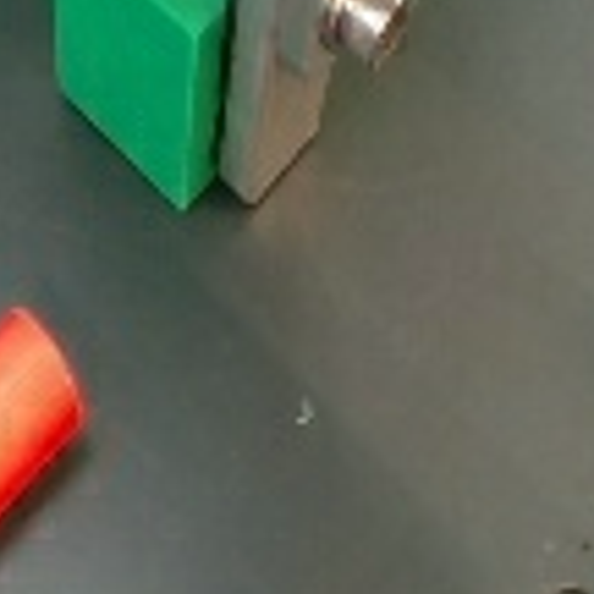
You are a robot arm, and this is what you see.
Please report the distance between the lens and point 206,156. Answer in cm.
13.8
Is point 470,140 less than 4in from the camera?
no
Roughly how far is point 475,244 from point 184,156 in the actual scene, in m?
0.048
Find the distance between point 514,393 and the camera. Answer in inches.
5.2
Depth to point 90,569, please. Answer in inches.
4.4
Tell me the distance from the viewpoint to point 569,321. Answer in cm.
14.0
